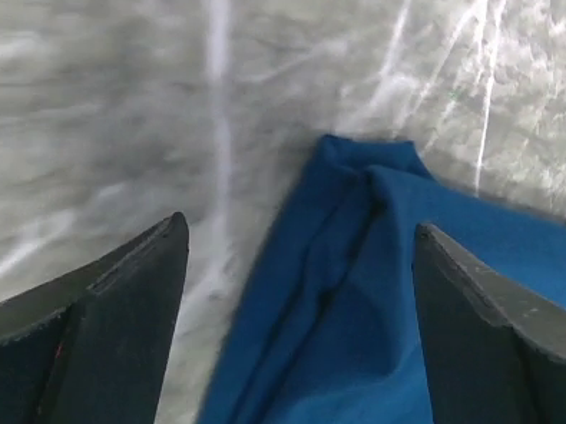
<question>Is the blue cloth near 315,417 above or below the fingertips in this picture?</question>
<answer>Below.</answer>
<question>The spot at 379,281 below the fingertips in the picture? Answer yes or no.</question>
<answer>Yes.</answer>
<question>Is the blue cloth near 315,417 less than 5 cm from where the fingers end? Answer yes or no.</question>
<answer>No.</answer>
